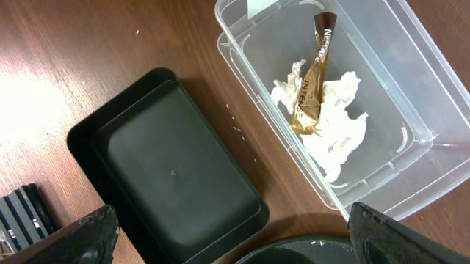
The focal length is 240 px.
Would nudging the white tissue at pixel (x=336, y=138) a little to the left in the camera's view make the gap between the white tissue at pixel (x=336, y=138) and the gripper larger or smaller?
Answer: Smaller
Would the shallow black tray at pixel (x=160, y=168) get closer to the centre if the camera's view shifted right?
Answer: No
